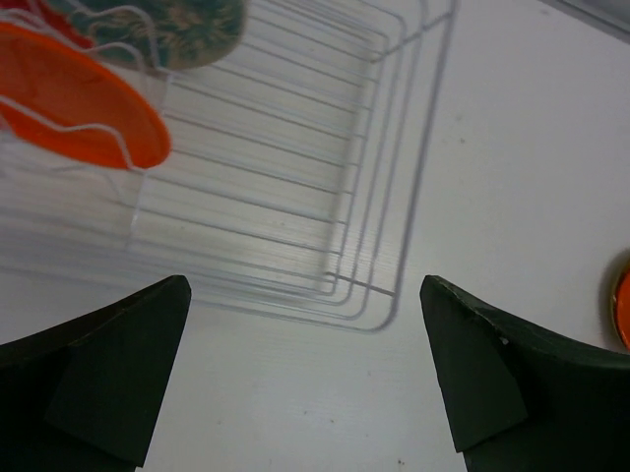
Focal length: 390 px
### Give me the fingertip distance to the small orange plate at <99, 102>.
8.1 inches, roughly.

### how much distance between gripper fingers and the dish rack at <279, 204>
Roughly 9.5 inches.

